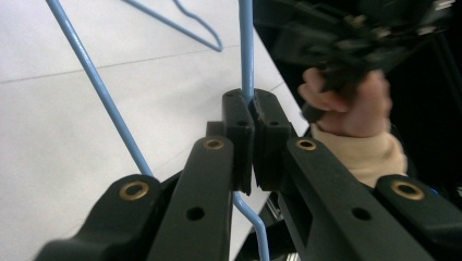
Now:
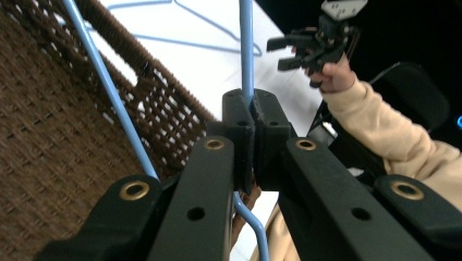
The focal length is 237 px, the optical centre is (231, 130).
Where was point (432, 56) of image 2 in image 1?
[409, 117]
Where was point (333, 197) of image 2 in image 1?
on the gripper
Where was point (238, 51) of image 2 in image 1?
[176, 28]
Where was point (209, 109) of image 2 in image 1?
[35, 108]
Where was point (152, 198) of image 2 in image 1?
on the gripper
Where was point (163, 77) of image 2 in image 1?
out of view
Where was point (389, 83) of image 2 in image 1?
hidden
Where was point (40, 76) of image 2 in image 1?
out of view
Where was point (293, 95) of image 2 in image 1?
hidden
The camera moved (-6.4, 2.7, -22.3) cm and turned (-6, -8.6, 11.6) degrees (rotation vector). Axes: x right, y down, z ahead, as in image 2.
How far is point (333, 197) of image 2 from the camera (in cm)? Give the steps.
Match in image 1: it moves with the camera, so can't triangulate
Depth ≈ 5.6 cm
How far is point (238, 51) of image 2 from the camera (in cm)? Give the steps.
Match in image 1: (176, 28)
Lens distortion: small
Corrected for the turn = (176, 28) rotated by (6, 8.6, -11.6) degrees = (188, 11)
Disparity in x = 188 − 238 = -50 px
Pixels from centre = 188 − 231 = -43 px
Depth = (focal length × move right − pixels from centre × move ahead) / disparity = (237 × (-6.4) − (-43) × (-22.3)) / (-50) = (-1516.8 − 958.9) / (-50) = -2475.7 / (-50) = 49.5 cm
